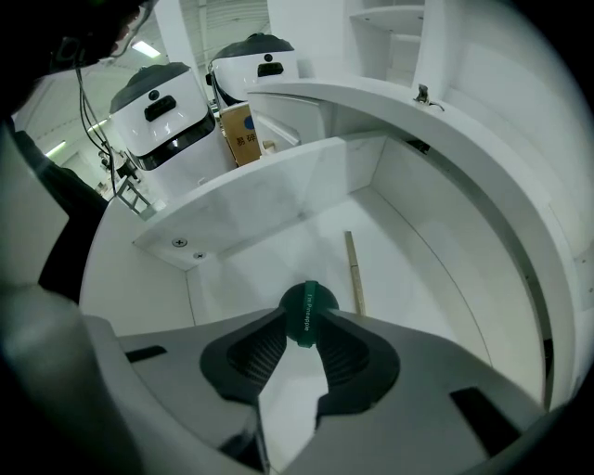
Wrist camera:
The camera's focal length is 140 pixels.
Query: the depth at the thin wooden stick located at (354, 274)?
Result: 13.5cm.
Query: Point (295, 304) vs point (254, 256): is the first one farther from the camera?
Result: Nope.
Query: What's the distance from my viewpoint to point (361, 191)?
Result: 18.6cm.
Query: Estimate how far the thin wooden stick located at (354, 274) lies from point (361, 191) in the physical scene.
Result: 12.0cm.
Query: What's the z-distance of point (343, 117) from the camera?
Result: 11.3cm.
